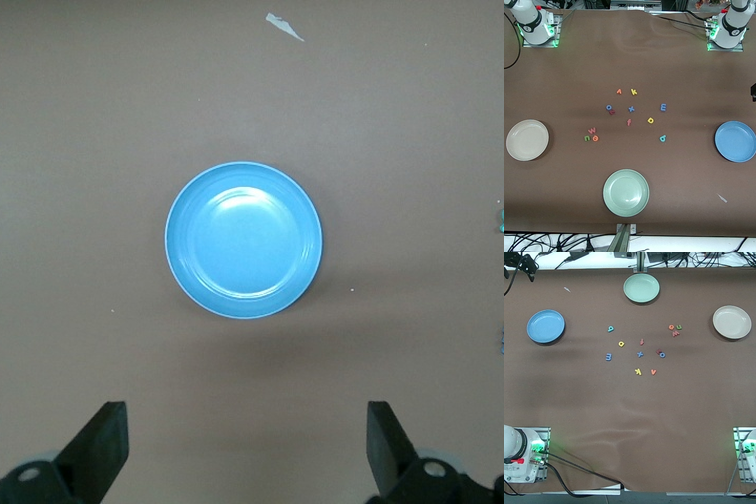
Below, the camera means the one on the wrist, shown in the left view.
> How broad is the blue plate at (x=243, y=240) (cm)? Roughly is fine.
20
